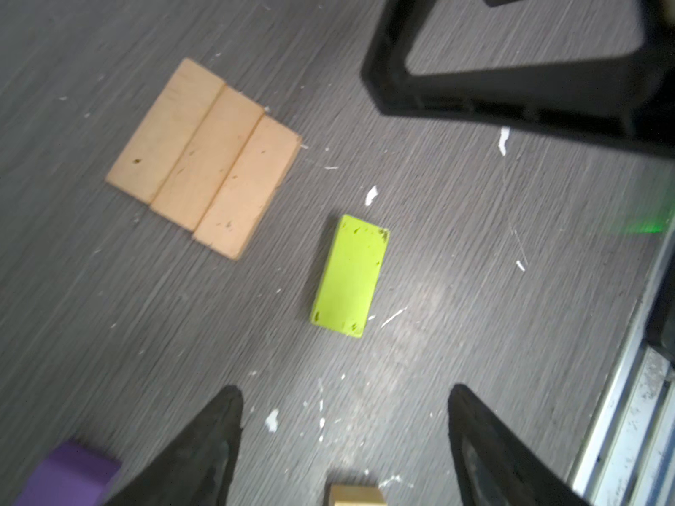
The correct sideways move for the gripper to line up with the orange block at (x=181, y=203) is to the left.
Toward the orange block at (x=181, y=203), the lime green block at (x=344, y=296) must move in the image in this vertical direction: up.
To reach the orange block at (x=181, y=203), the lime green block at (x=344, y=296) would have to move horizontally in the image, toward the left.
